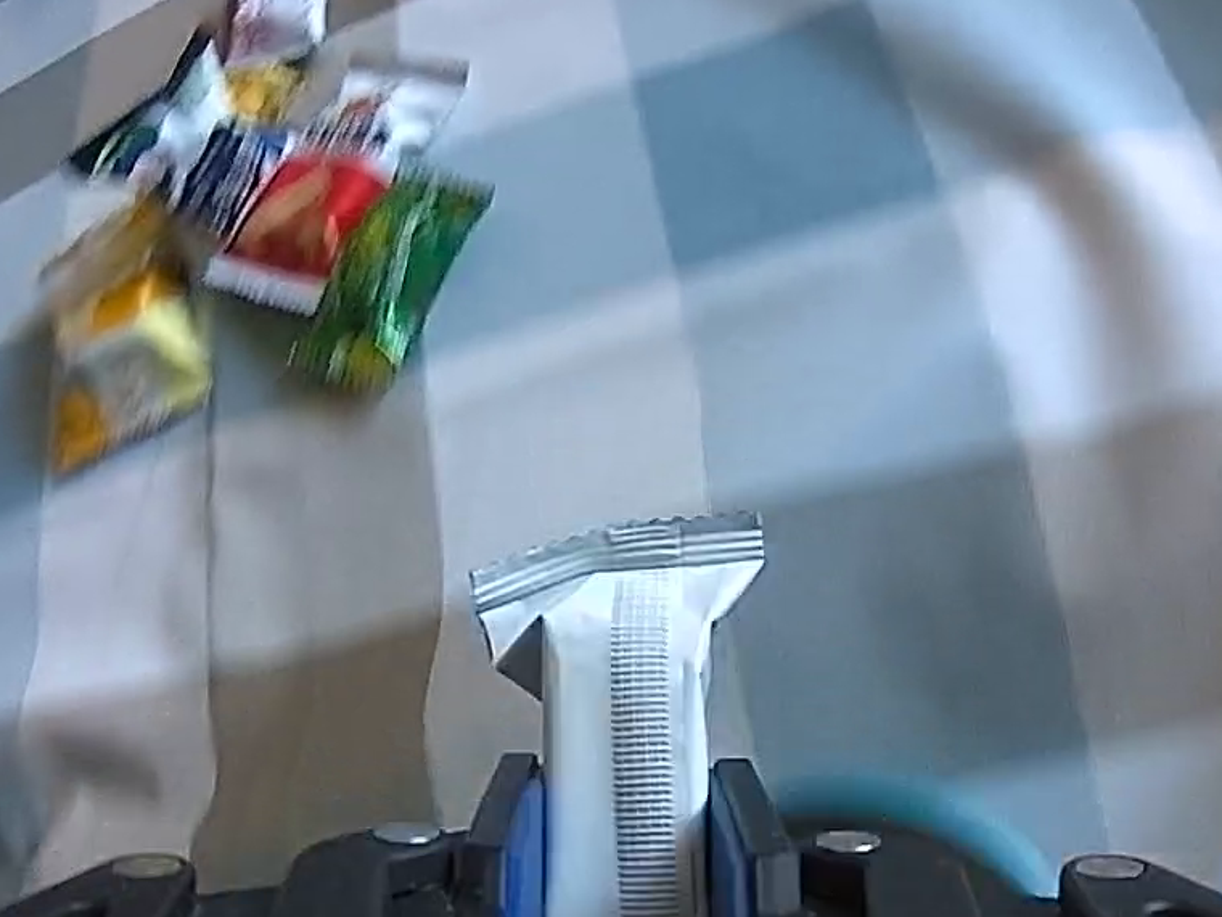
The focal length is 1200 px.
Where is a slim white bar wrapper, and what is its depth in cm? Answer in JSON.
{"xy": [624, 724], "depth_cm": 13.0}
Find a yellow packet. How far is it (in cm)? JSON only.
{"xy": [123, 337], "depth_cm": 30.1}
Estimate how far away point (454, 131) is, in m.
0.31
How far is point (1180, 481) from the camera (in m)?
0.22
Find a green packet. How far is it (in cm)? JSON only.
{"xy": [389, 283], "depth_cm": 27.9}
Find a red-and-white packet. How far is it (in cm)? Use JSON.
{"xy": [301, 227], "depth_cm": 29.8}
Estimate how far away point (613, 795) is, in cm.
12.6
